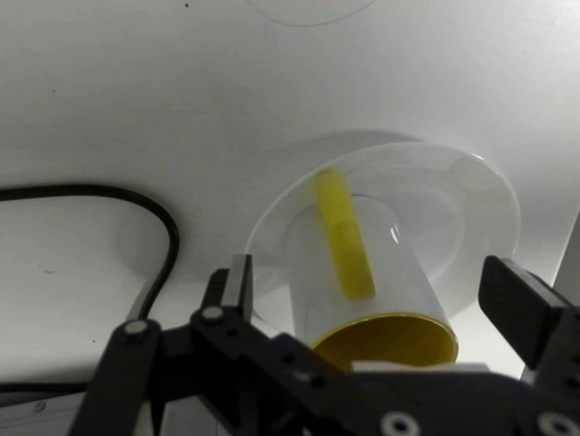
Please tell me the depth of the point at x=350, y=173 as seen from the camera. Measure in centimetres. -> The camera is 26.0cm from the point at x=350, y=173.
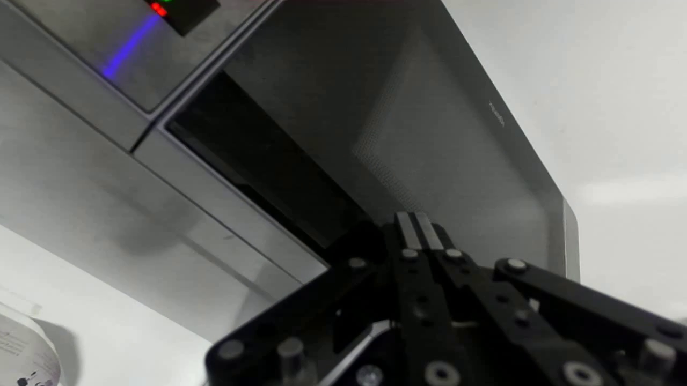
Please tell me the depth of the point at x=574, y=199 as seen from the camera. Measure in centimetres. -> The camera is 42.7cm from the point at x=574, y=199.
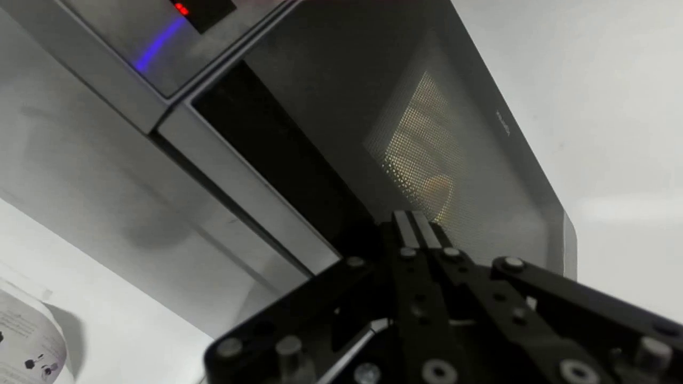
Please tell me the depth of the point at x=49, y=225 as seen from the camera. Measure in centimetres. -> The camera is 31.9cm from the point at x=49, y=225.
